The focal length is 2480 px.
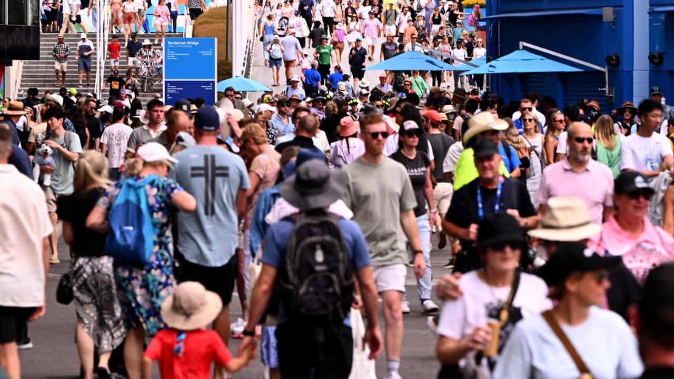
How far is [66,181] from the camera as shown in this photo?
29406 millimetres

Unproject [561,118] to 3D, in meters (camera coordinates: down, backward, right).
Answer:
(-0.83, -28.95, 2.61)

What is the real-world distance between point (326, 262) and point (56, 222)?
1851cm

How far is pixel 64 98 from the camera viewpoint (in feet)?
180

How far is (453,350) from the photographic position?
10.2 metres

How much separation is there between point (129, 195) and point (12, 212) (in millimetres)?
756

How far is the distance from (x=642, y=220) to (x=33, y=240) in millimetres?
4251

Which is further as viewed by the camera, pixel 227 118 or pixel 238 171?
pixel 227 118

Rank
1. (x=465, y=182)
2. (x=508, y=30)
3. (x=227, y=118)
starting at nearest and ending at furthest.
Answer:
(x=465, y=182) < (x=227, y=118) < (x=508, y=30)

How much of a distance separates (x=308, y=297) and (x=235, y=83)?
4056cm

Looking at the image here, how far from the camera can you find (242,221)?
67.6 ft

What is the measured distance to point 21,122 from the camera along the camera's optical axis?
34.6 meters

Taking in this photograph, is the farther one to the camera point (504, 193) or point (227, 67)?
point (227, 67)

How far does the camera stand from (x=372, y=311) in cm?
1302

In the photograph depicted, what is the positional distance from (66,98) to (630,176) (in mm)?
42134

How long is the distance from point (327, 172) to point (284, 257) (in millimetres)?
508

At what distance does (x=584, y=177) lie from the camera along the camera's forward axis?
56.7 ft

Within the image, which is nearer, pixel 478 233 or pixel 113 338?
pixel 478 233

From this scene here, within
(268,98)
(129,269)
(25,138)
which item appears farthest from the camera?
(268,98)

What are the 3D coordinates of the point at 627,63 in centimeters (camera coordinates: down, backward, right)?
(-291, -5759, 673)

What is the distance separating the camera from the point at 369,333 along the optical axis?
514 inches

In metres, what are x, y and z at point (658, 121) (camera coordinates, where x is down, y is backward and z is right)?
(-0.61, -22.28, 2.88)

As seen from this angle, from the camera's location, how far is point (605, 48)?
58.9 metres
